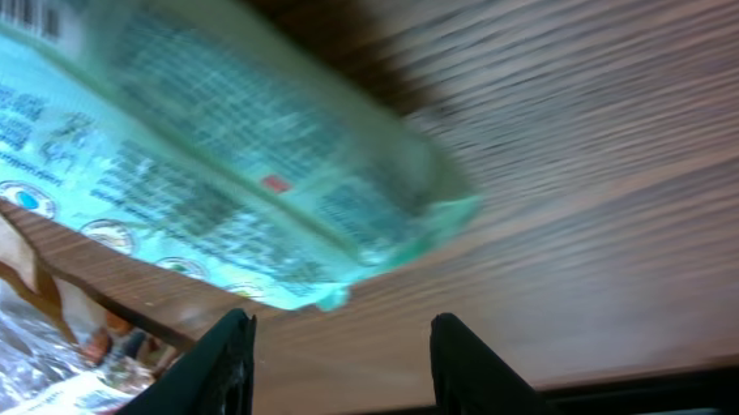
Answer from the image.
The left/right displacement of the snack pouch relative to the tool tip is 0.040 meters to the left.
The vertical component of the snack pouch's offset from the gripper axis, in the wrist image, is 0.049 meters up.
